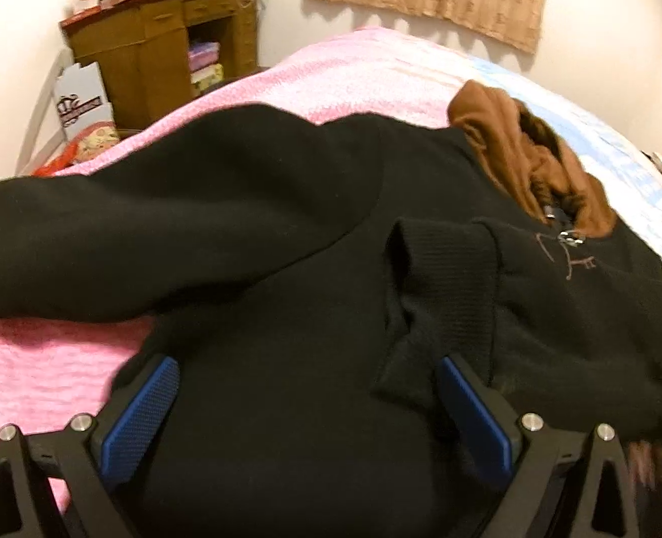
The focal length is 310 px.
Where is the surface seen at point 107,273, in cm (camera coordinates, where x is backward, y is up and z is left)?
(-9.4, -0.2, 8.4)

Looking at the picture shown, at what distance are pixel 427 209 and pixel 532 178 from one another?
15.6 centimetres

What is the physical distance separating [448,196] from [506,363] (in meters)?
0.106

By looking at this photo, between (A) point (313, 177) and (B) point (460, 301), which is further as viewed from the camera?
(A) point (313, 177)

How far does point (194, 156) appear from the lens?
14.1cm

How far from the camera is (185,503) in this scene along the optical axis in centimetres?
6.6

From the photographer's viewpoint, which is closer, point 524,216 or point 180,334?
point 180,334

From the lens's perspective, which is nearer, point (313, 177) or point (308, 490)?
point (308, 490)

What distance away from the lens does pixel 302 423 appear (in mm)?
91

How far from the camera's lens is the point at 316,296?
120 millimetres

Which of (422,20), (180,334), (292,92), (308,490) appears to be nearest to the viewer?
(308,490)

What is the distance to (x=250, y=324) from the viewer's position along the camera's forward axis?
4.36 inches

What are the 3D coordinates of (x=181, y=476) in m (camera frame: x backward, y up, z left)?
(-0.072, -0.065, 0.045)

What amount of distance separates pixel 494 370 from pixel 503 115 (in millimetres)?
250

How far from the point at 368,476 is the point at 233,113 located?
0.171 metres

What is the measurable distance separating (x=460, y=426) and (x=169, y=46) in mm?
1519

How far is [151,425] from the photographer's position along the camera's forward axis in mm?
74

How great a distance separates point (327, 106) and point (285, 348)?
0.808 feet

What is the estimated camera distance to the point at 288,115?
15.5 cm

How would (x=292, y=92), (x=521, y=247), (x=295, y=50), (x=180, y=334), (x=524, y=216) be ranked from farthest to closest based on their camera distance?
(x=295, y=50) → (x=292, y=92) → (x=524, y=216) → (x=521, y=247) → (x=180, y=334)

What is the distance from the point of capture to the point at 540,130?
0.267 m

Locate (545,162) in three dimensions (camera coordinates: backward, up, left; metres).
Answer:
(-0.240, 0.105, -0.218)

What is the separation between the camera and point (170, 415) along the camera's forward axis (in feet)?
0.283
